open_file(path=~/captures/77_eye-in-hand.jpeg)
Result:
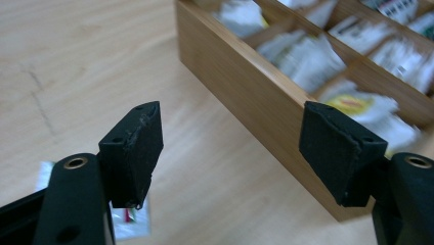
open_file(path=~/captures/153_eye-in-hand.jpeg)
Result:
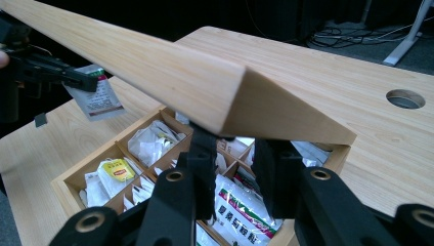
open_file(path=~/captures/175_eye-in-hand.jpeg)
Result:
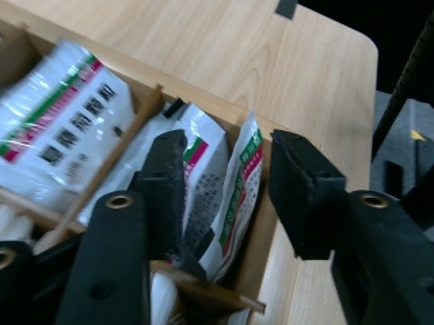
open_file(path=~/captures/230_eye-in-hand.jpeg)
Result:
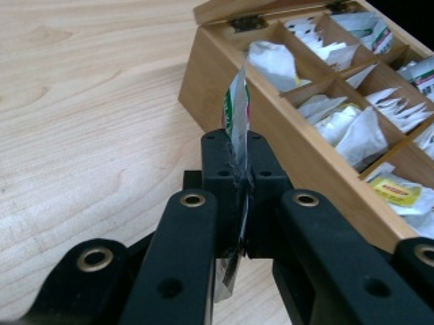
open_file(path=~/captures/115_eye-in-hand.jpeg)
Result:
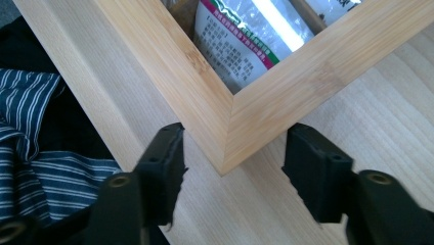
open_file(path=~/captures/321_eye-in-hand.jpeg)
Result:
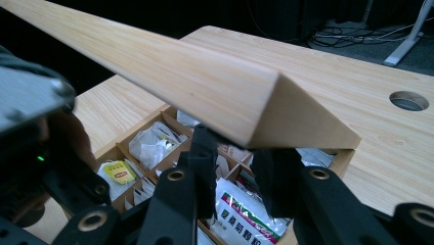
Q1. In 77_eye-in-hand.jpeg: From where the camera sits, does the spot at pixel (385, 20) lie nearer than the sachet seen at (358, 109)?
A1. no

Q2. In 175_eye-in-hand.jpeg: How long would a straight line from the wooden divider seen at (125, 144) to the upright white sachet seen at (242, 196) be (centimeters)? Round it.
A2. 5 cm

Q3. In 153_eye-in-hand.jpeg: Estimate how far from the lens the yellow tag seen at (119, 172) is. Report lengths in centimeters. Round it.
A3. 25 cm

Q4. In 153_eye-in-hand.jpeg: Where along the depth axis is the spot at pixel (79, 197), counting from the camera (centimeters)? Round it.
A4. 24 cm

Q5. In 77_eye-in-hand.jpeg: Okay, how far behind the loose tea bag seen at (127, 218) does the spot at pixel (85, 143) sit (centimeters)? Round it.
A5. 3 cm

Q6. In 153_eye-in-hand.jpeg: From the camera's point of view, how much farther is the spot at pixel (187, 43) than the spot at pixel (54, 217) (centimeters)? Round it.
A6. 32 cm

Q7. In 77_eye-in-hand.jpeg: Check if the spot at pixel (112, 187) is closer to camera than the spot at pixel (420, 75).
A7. yes

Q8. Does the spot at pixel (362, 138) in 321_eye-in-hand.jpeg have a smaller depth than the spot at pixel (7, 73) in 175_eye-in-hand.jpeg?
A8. no

